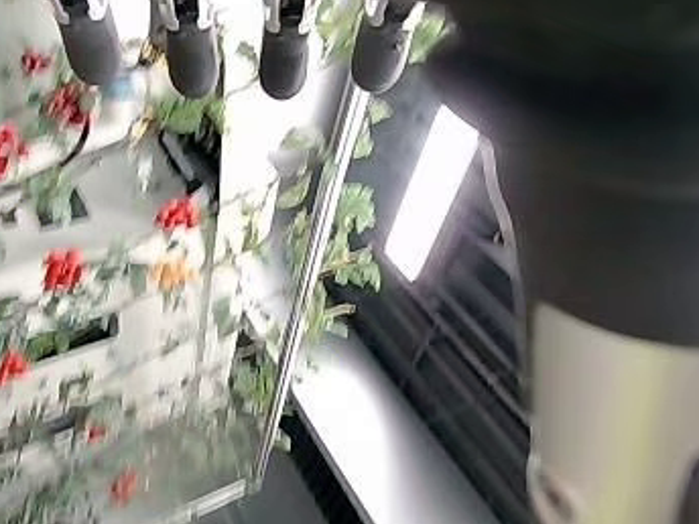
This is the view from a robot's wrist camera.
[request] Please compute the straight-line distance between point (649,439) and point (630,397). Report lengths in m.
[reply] 0.008 m.
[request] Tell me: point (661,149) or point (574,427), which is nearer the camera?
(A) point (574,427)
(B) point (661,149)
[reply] (B) point (661,149)
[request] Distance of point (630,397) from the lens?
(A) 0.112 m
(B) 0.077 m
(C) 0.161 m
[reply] (B) 0.077 m
